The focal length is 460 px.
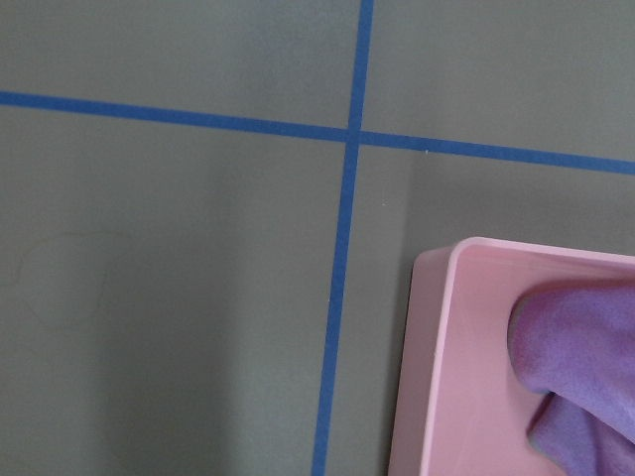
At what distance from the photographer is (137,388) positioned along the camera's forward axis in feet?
1.097

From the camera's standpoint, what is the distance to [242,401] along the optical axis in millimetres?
339

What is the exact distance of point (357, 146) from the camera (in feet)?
1.133

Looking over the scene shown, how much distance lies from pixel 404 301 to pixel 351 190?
0.093 metres

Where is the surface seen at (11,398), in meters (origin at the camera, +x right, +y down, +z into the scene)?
(-0.222, 0.117, 0.329)

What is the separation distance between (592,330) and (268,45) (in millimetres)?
315

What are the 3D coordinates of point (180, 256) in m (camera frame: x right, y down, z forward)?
(-0.102, 0.015, 0.337)

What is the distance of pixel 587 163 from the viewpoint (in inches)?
14.03

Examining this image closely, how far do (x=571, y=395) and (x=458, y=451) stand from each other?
94 millimetres

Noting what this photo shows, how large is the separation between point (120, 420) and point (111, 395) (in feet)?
0.065

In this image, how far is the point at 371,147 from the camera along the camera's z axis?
34.6cm

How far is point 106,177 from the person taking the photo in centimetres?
33.4

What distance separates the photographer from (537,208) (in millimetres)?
354

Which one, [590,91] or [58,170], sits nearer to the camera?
[58,170]

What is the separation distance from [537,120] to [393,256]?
0.504 ft

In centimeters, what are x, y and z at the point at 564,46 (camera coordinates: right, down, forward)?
(19.1, -14.8, 35.6)

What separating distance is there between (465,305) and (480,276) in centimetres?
2.5

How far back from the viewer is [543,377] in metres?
0.314

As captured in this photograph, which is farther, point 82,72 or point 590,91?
point 590,91

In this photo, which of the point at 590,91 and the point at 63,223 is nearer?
the point at 63,223

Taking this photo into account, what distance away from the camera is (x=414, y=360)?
0.300m
